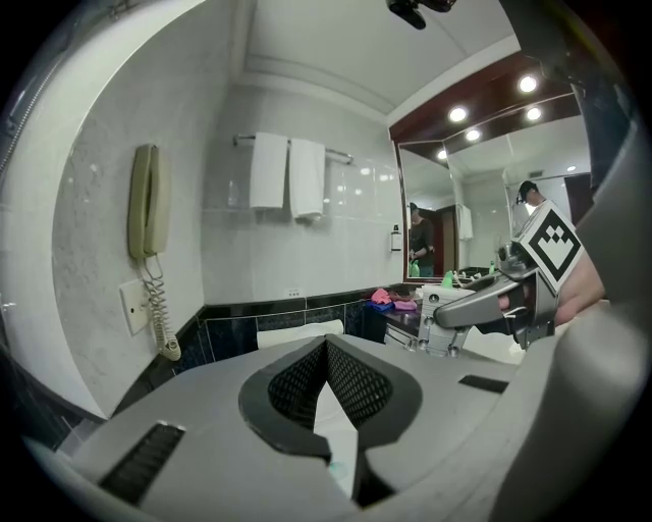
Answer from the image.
**Of the spot at pixel (459, 262) and the spot at pixel (405, 364), which lies nearer to the camera?**
spot at pixel (405, 364)

**Is the spot at pixel (465, 253) more in the foreground than the spot at pixel (286, 186)? Reply YES or NO.**
NO.

**Estimate the true distance between the spot at pixel (277, 366) and the spot at pixel (410, 183). (in cm) Just the number.**
125.0

**Now find how far the spot at pixel (405, 364) is from the spot at pixel (281, 116). (in cm) Just the number.**
101.8

**What's the depth to the spot at pixel (410, 183)? (in cm) Just the number.**
95.5

**How far does the spot at pixel (465, 253) sit from the spot at pixel (459, 262)? (in cm) Just the number.**
7.3

